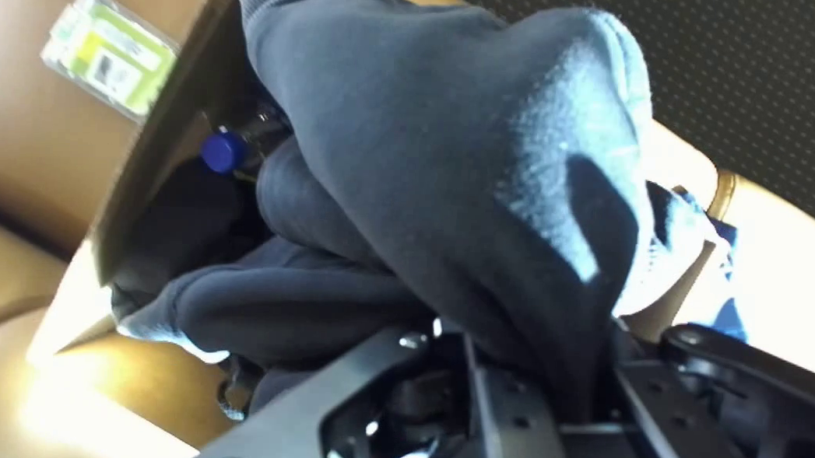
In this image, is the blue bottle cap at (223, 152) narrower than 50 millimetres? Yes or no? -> Yes
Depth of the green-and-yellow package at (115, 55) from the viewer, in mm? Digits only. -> 610
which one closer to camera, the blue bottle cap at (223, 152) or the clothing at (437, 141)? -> clothing
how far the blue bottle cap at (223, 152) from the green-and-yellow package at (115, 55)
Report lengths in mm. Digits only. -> 267
